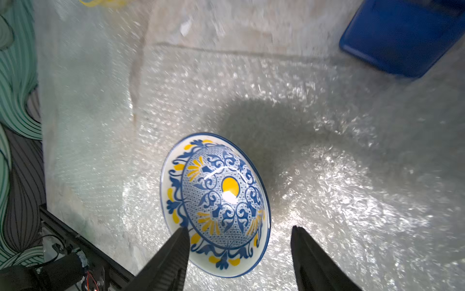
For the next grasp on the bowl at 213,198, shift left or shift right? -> Left, I think.
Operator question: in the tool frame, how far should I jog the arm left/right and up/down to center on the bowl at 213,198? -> Go 2.6 centimeters left and 4.6 centimeters down.
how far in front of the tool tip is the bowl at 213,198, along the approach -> About 7.6 centimeters.
